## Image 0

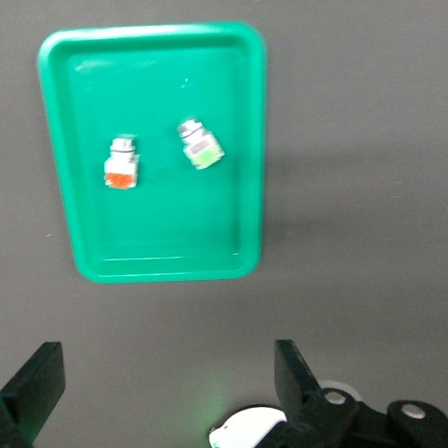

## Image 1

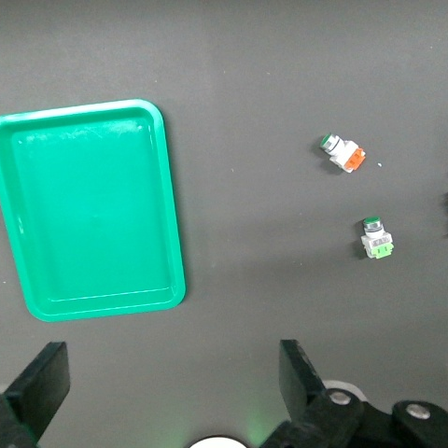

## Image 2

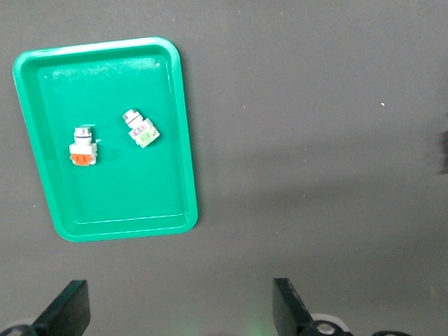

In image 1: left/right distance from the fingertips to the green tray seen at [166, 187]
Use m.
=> 0.038 meters to the left, more or less.
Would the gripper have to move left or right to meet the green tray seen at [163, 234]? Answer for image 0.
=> Looks like left.
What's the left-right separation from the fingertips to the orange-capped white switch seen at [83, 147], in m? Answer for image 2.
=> 0.189 meters to the left, more or less.
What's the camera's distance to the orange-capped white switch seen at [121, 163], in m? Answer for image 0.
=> About 0.465 meters.
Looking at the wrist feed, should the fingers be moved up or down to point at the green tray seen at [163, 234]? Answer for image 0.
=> Direction: up.
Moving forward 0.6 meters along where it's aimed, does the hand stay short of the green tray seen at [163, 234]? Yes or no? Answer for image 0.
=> no
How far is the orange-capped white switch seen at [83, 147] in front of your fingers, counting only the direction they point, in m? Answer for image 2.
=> Around 0.371 meters to go.
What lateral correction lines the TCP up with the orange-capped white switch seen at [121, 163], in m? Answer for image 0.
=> About 0.083 meters to the left, I think.
